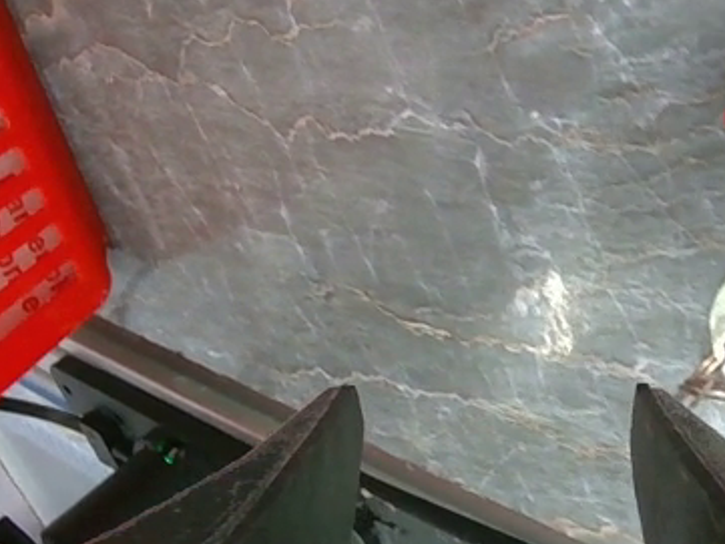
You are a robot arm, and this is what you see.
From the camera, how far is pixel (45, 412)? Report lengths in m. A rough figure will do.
0.43 m
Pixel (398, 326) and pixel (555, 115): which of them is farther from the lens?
pixel (398, 326)
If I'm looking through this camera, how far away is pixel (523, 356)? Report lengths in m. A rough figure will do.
0.21 m
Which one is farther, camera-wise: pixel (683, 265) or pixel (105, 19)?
pixel (105, 19)
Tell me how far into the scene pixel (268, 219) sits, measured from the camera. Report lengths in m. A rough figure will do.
0.26 m
